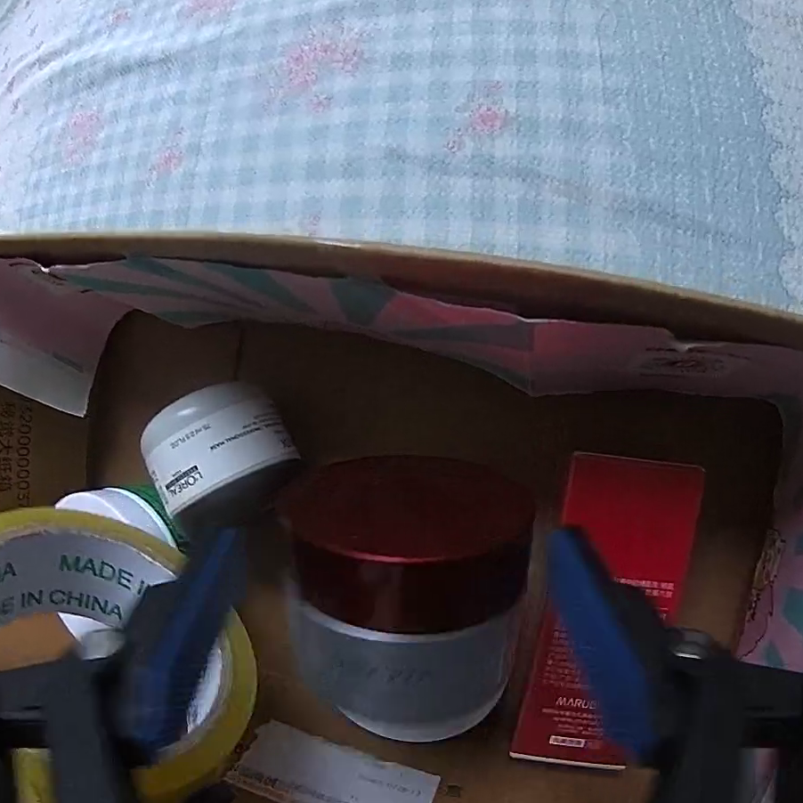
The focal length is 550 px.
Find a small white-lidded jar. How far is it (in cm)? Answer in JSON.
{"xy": [218, 451], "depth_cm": 17.5}
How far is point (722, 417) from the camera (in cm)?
16.5
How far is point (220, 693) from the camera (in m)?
0.128
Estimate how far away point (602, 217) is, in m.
0.184
